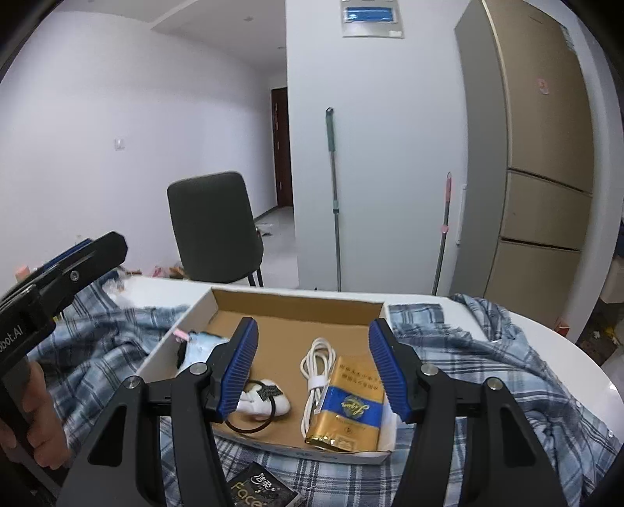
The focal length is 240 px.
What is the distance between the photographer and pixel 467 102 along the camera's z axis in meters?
0.81

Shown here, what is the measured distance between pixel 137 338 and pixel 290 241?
2544 millimetres

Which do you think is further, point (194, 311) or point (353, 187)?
point (353, 187)

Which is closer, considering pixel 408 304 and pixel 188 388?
pixel 188 388

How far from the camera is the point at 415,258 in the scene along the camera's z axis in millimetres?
1277

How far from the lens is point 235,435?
13.9cm

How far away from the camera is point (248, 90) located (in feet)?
9.06

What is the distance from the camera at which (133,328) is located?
247 mm

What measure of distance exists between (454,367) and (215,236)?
3.320 feet

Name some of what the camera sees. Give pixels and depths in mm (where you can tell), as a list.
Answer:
- black packet [257, 487]
- black hair band [265, 401]
- blue plaid cloth [487, 363]: 178 mm
- white cable [318, 364]
- open cardboard box [296, 308]: 305 mm
- gold-blue packet [347, 406]: 170 mm

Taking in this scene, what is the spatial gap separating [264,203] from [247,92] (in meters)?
1.83

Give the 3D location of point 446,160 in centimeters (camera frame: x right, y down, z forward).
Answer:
(69.7, -51.6, 101.1)

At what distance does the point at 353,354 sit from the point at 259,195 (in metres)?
3.61

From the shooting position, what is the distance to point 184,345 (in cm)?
22.4

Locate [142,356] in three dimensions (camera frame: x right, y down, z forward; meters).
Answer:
(-0.222, 0.127, 0.240)

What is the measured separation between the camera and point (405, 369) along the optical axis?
7.6 cm

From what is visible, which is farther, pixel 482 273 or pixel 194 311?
pixel 482 273

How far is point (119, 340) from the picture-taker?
0.744ft
